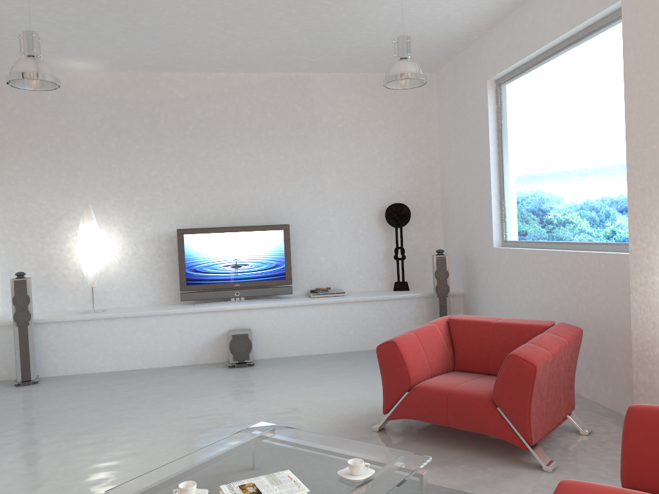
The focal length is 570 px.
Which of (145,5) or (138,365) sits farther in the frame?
(138,365)

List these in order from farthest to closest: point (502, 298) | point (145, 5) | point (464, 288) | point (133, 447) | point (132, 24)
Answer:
1. point (464, 288)
2. point (502, 298)
3. point (132, 24)
4. point (145, 5)
5. point (133, 447)

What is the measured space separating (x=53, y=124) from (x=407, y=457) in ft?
19.5

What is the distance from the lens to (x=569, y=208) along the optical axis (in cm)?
500

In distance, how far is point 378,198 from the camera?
7.50 metres

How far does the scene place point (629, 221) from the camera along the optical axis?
377cm

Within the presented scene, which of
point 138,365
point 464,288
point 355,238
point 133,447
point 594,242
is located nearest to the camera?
point 133,447

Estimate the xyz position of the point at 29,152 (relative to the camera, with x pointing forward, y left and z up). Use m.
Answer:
(6.77, 3.56, 1.13)

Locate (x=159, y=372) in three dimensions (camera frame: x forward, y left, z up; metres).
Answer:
(6.24, 1.86, -1.37)

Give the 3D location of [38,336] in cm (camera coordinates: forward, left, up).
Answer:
(626, 319, -98)

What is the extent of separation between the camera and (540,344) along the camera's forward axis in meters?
3.61

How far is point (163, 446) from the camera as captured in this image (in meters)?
4.01

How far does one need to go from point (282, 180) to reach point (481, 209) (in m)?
2.50

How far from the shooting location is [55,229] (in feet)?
22.4

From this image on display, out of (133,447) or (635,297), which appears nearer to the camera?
(635,297)

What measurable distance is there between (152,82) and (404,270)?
397 centimetres

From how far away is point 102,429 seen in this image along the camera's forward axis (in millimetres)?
4447

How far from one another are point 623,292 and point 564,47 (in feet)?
7.20

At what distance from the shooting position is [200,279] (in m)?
6.90

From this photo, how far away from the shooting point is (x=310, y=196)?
24.1 ft

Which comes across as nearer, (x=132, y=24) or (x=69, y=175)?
(x=132, y=24)

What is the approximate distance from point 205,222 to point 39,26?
109 inches

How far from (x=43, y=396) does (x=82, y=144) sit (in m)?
3.02
